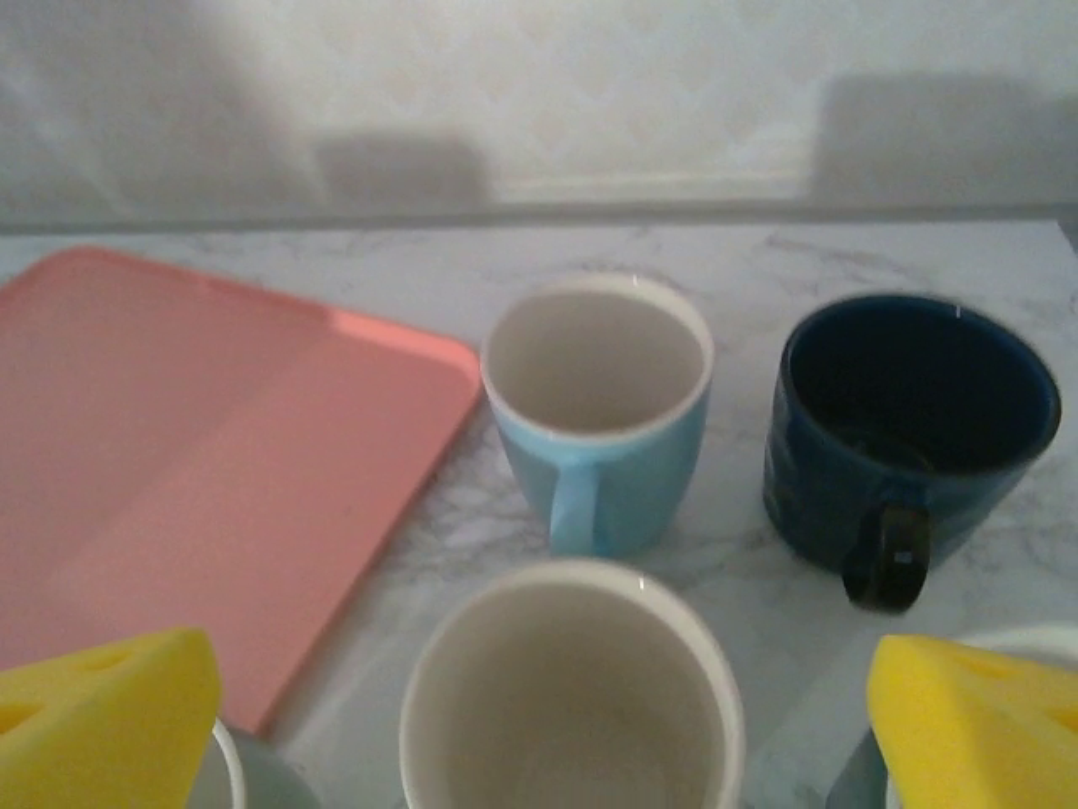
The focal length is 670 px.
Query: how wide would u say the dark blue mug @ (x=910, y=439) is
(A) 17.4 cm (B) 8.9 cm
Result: B
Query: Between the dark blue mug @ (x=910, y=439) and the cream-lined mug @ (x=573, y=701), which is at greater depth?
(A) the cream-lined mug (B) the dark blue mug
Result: B
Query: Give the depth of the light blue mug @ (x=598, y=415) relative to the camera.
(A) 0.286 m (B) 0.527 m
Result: A
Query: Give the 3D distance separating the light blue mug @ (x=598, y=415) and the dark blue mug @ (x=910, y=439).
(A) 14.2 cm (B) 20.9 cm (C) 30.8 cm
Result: A
